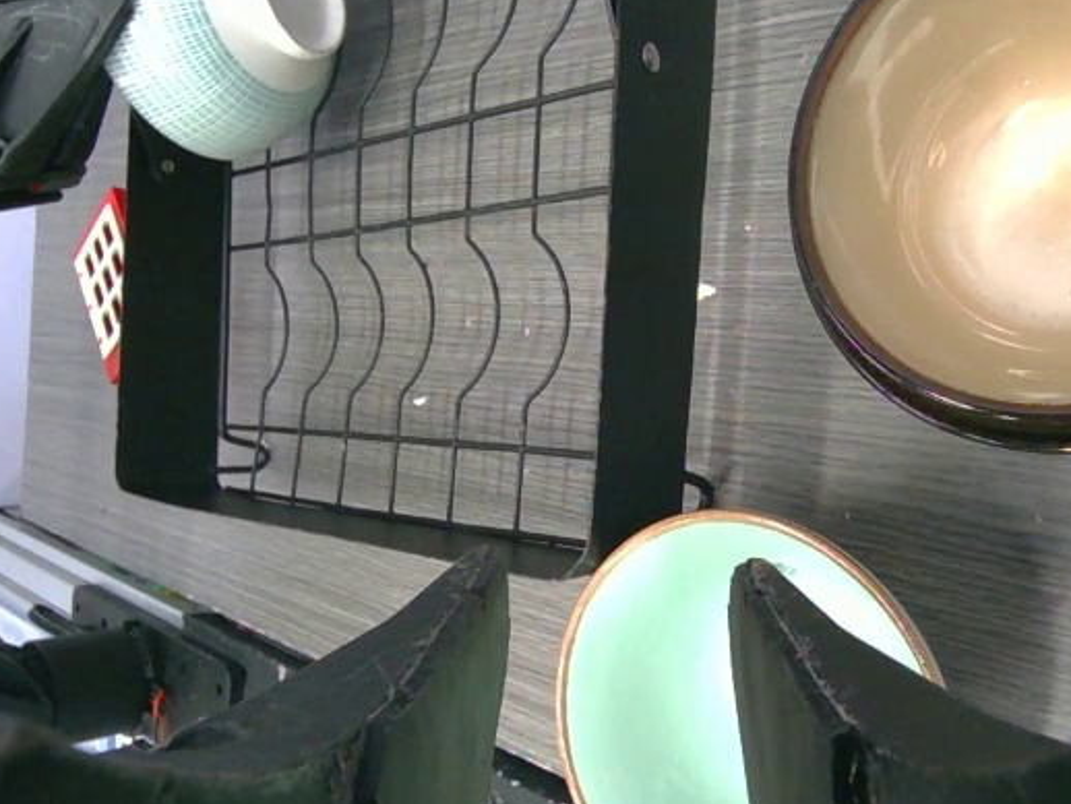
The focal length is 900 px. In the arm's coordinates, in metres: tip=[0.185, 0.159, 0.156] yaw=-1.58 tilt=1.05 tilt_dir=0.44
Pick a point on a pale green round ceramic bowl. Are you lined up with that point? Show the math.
Pale green round ceramic bowl: pixel (641, 691)
Where the gripper would land if it went straight down: (833, 546)
Error right in the picture: about -0.074 m
Error up in the picture: about -0.048 m
Picture right, in the arm's axes = (cos(yaw), sin(yaw)) = (cos(-1.58), sin(-1.58)) = (-0.009, -1.000)
Picture up, in the arm's axes = (-sin(yaw), cos(yaw)) = (1.000, -0.009)
Move = error right * picture right + error up * picture up = -0.074 * (-0.009, -1.000) + (-0.048) * (1.000, -0.009) = (-0.047, 0.074) m
Goal = tip + move = (0.185, 0.159) + (-0.047, 0.074) = (0.138, 0.233) m
Length of the move = sqrt((-0.047)^2 + 0.074^2) = 0.088 m
Lined up (within 0.02 m)? 0.088 >= 0.02, so no
